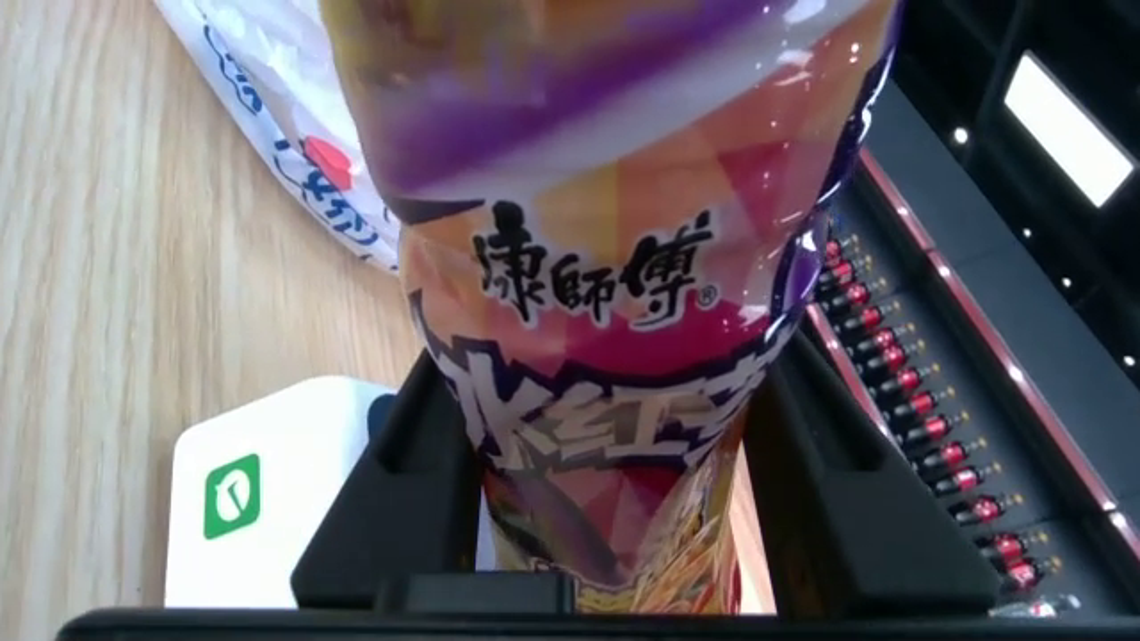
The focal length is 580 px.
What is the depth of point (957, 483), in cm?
186.4
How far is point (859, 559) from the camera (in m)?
0.067
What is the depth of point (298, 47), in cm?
23.5
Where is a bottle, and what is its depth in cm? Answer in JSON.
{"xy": [608, 207], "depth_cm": 5.7}
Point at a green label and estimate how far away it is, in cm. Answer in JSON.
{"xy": [236, 479], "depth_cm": 15.3}
